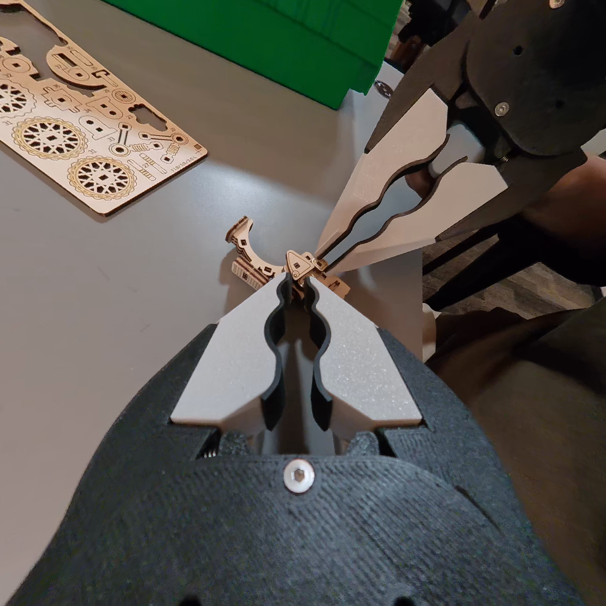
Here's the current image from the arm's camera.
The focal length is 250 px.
**Work out how far the surface at (334, 130) is from the camera's viewpoint. Give it in inches.**
10.4 in, roughly.

**Tell me how far into the scene the surface at (490, 242) sits, measured from the camera. Give it in inches.**
Approximately 64.0 in.

**Quick one: depth of the surface at (532, 198), in inches?**
I'd estimate 5.0 in.

**How far back from the lens is the surface at (398, 317), in inches?**
That's 8.1 in.

**am i right that the surface at (63, 147) is further from camera than the surface at (449, 375)
Reply YES or NO.**
NO.

